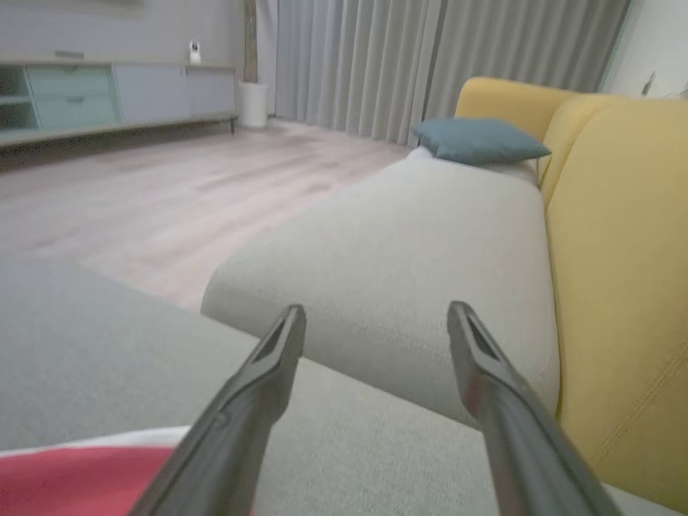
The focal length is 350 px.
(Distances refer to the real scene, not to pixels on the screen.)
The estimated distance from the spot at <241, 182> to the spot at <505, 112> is 1.75 meters.
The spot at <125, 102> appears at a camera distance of 2.20 meters.
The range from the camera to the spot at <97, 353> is 0.34 meters.
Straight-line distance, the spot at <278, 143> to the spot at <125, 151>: 1.08 meters.
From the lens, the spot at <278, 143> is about 2.95 meters away.
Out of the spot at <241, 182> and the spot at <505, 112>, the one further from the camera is the spot at <505, 112>.
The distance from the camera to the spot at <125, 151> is 2.30 meters.
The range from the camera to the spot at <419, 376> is 0.44 meters.
